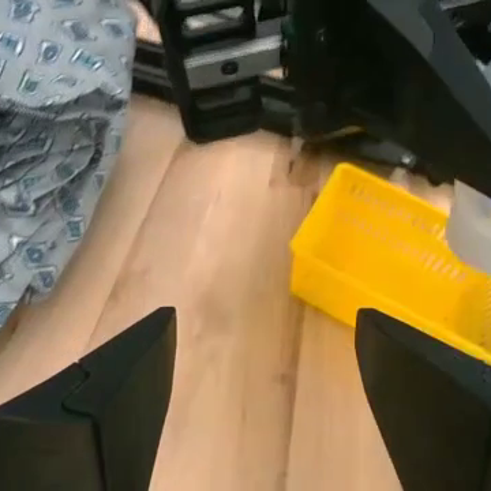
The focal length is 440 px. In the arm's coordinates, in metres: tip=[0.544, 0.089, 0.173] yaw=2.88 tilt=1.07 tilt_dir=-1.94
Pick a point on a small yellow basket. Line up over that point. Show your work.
Small yellow basket: pixel (400, 259)
Spot straight below the gripper: (190, 488)
Gap right in the picture ~ 0.166 m
Gap up in the picture ~ 0.179 m
Picture right, in the arm's axes = (cos(yaw), sin(yaw)) = (cos(2.88), sin(2.88)) = (-0.966, 0.259)
Picture up, in the arm's axes = (-sin(yaw), cos(yaw)) = (-0.259, -0.966)
Move = gap right * picture right + gap up * picture up = 0.166 * (-0.966, 0.259) + 0.179 * (-0.259, -0.966) = (-0.207, -0.130) m
New position = tip + move = (0.544, 0.089) + (-0.207, -0.130) = (0.337, -0.041) m
Length of the move = sqrt((-0.207)**2 + (-0.130)**2) = 0.244 m
Lined up to begin with (within 0.02 m)? 0.244 >= 0.02, so no
